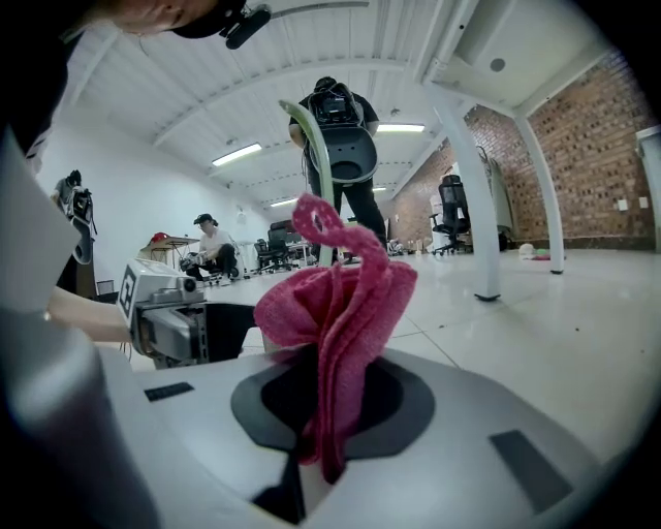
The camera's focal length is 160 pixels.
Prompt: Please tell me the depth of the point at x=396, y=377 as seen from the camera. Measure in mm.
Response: Roughly 69 mm.

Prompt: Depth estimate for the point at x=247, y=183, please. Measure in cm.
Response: Roughly 437.5 cm.

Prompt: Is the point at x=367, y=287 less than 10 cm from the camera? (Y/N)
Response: Y.

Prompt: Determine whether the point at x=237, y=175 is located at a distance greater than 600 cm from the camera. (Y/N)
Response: N.

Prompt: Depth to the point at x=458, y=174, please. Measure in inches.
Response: Roughly 77.9 in.

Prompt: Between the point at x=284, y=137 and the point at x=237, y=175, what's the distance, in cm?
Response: Roughly 201.2 cm.

